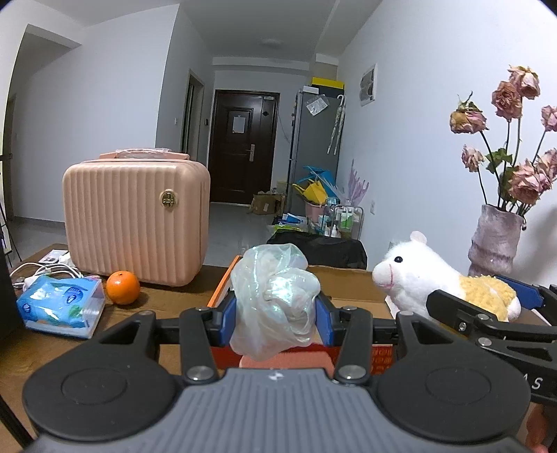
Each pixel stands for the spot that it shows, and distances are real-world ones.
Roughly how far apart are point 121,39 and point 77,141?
1.280 metres

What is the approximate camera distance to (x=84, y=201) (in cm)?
39.0

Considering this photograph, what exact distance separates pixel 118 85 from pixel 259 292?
305.9 centimetres

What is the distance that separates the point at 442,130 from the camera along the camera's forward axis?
3.145ft

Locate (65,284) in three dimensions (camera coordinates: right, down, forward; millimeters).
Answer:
(-330, 79, 300)

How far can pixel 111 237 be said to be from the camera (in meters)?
0.415

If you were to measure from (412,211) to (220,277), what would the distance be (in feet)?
3.682

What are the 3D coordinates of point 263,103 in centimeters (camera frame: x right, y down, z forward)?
(-24.0, -229.7, 422.1)

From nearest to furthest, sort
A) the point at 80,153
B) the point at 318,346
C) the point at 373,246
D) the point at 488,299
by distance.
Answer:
the point at 488,299
the point at 318,346
the point at 373,246
the point at 80,153

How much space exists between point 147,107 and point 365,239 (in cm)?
242.1

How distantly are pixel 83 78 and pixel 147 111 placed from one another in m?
1.116

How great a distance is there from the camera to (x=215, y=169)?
4557 millimetres

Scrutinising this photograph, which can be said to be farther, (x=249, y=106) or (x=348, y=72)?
(x=249, y=106)

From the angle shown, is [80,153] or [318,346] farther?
[80,153]

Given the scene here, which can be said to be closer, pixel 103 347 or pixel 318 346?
pixel 103 347

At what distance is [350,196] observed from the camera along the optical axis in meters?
2.338

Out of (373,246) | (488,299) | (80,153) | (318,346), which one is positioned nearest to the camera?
(488,299)

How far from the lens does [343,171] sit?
264.0 cm

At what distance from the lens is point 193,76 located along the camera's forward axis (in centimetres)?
297.8

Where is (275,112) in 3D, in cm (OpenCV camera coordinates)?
(-2.4, -214.2, 426.4)

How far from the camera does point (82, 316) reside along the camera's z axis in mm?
273

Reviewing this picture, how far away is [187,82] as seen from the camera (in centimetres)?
283.9

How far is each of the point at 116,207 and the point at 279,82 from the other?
177.68 inches
